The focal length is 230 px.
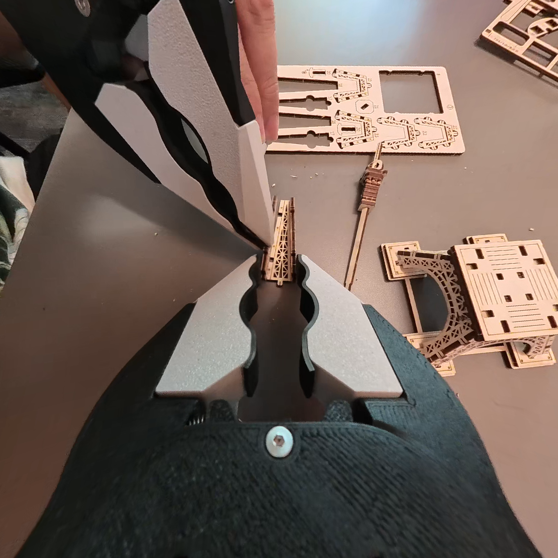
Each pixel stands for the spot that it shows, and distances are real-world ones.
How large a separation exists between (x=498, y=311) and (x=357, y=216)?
9.4 cm

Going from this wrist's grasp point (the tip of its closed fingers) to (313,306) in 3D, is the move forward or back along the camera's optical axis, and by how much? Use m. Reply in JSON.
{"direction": "back", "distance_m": 0.057}

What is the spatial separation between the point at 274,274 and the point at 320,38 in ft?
0.75

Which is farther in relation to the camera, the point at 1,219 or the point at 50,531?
the point at 1,219

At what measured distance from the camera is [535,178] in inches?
6.80

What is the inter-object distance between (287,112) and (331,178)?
0.07m

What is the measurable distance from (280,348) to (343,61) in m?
0.25

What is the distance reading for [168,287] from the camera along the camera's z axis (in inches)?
5.93

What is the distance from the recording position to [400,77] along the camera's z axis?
20.0 centimetres

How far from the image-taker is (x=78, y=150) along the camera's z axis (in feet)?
0.59

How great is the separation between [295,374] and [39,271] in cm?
17.7

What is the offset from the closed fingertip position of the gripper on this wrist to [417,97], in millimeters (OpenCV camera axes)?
(115, -136, 41)

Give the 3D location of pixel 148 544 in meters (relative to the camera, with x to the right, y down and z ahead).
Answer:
(-0.021, 0.042, 0.037)

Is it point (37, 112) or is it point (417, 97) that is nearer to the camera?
point (417, 97)

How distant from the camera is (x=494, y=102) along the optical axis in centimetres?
19.2

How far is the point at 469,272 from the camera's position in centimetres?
11.4

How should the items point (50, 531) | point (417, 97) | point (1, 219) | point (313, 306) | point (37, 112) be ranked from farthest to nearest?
point (37, 112), point (1, 219), point (417, 97), point (313, 306), point (50, 531)

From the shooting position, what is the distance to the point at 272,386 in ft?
0.44

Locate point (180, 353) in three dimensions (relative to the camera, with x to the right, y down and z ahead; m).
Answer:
(-0.031, 0.023, 0.073)

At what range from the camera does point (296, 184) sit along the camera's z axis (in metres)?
0.17

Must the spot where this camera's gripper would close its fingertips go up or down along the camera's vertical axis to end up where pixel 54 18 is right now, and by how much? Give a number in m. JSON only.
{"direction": "up", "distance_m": 0.081}

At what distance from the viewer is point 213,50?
0.08 m

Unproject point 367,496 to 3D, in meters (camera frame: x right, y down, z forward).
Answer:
(0.016, 0.039, 0.042)

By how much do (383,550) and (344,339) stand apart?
1.86 inches

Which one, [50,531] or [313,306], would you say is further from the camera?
[313,306]

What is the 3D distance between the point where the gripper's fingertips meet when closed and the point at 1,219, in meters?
0.26

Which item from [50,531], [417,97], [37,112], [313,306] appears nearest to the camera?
[50,531]
